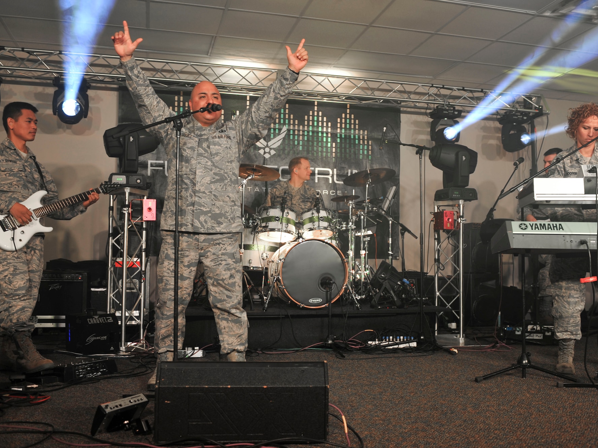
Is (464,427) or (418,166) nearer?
(464,427)

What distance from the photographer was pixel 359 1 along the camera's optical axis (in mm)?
4949

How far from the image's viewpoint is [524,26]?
546 cm

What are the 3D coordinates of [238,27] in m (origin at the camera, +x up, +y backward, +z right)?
(2.35, -5.59, -0.72)

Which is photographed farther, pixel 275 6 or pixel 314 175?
pixel 314 175

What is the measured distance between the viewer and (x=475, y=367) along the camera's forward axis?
3723 mm

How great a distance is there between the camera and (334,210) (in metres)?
6.17

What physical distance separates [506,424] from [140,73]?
9.54 feet

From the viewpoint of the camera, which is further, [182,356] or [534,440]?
[182,356]

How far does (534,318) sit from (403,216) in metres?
2.77

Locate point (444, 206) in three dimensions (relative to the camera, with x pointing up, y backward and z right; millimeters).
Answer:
(258, -7021, 2170)

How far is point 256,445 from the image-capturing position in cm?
192

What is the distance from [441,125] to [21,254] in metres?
5.90

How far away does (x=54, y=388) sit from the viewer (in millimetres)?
2930

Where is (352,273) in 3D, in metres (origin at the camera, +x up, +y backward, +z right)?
(-0.57, -5.34, 0.60)

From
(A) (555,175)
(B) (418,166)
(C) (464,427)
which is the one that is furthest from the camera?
(B) (418,166)

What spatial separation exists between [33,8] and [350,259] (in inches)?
175

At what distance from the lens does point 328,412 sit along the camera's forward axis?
2.01 meters

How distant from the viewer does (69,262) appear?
585 centimetres

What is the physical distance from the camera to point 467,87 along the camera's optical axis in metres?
7.58

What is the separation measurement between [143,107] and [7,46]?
450cm

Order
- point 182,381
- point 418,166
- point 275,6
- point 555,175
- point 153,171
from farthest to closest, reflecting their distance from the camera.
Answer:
1. point 418,166
2. point 153,171
3. point 275,6
4. point 555,175
5. point 182,381

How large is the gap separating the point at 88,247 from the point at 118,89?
226 cm
